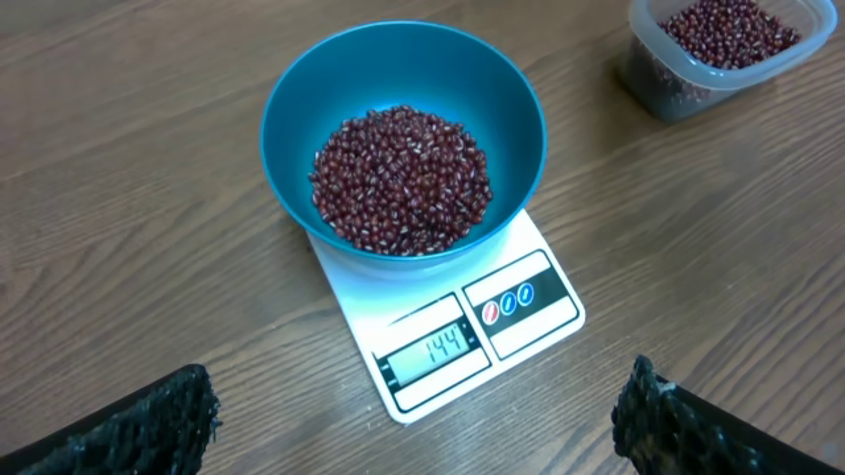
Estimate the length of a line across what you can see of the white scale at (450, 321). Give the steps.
Actual size ≈ 15.1 cm
Opposite edges: (353, 333), (547, 244)
Size in pixels = √((547 - 353)² + (333 - 244)²) = 213 px
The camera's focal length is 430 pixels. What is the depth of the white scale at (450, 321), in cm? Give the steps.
Depth = focal length · actual size / size in pixels = 430 · 15.1 / 213 = 30.5 cm
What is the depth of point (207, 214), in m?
0.334
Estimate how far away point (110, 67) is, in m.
0.387
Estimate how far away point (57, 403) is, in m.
0.277
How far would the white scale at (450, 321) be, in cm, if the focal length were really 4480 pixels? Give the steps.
Depth = focal length · actual size / size in pixels = 4480 · 15.1 / 213 = 317.6 cm
